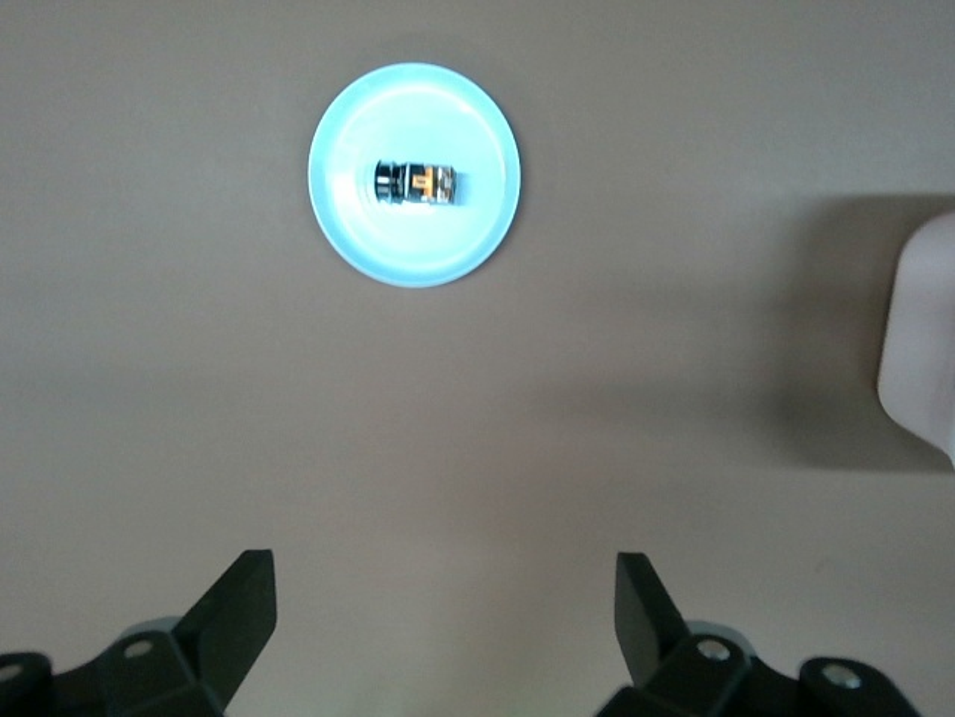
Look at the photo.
distance from fingertips to the light blue plate at column 403, row 112 (mm)	440
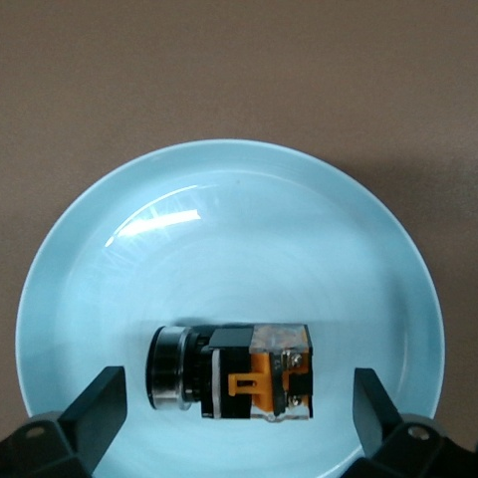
distance from fingertips to the light blue plate at column 219, row 231 (mm)	69
